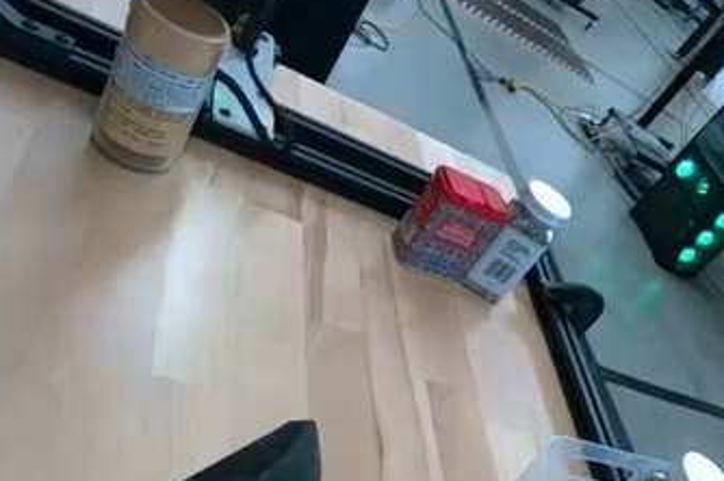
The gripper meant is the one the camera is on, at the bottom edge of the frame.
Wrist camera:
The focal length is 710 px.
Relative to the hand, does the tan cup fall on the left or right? left
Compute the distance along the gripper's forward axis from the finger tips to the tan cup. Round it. ~15 inches
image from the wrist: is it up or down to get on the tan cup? up
